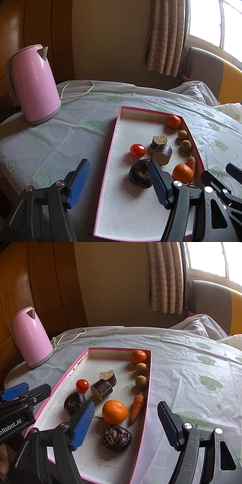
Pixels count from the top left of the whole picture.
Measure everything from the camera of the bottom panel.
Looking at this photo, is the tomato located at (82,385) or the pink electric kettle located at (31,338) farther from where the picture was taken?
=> pink electric kettle
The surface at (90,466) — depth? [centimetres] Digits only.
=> 11.1
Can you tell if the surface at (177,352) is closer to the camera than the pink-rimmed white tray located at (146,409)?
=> No.
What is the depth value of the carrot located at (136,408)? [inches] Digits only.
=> 6.9
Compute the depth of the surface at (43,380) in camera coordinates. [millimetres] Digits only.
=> 293
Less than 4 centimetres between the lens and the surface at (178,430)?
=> No.
